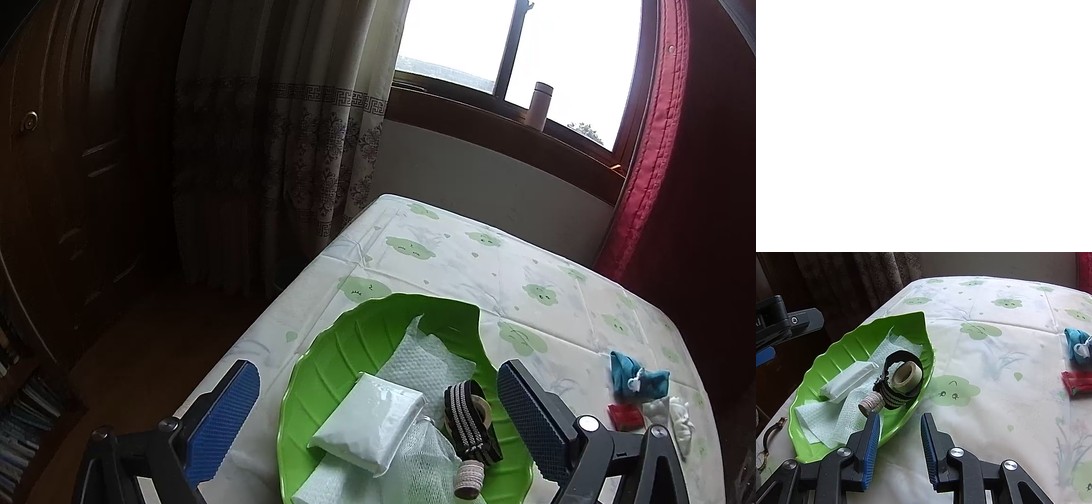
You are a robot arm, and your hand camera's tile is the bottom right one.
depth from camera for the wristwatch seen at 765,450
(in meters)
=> 0.202 meters
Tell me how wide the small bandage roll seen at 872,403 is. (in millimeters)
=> 24 millimeters
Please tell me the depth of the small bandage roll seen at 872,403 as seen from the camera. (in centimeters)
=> 16.2 centimeters
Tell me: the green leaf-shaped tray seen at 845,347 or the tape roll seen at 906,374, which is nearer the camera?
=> the tape roll
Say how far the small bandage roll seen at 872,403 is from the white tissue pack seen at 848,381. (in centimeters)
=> 6.2 centimeters
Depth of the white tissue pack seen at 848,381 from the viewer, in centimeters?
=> 20.9 centimeters
